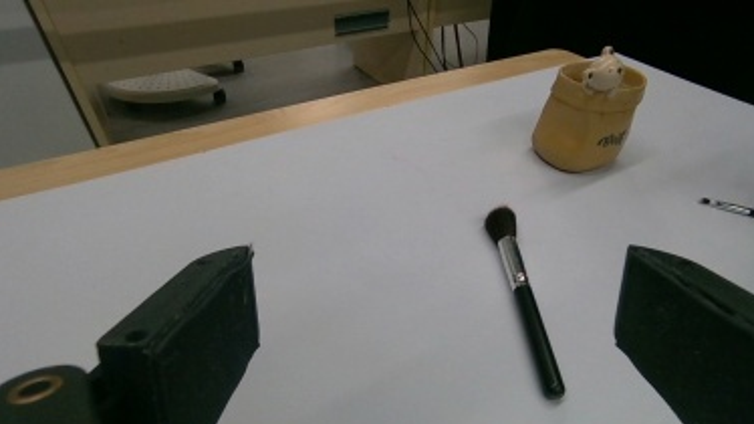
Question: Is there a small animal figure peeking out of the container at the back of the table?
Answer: Yes, a small animal figure is peeking out over its rim.

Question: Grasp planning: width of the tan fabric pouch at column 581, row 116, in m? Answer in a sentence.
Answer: The real-world width of the tan fabric pouch at column 581, row 116 is close to 0.078 meters.

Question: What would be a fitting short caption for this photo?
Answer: Tabletop scene between gripper fingers

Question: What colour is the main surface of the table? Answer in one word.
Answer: White

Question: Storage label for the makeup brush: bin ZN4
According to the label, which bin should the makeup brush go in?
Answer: The makeup brush should go in bin ZN4.

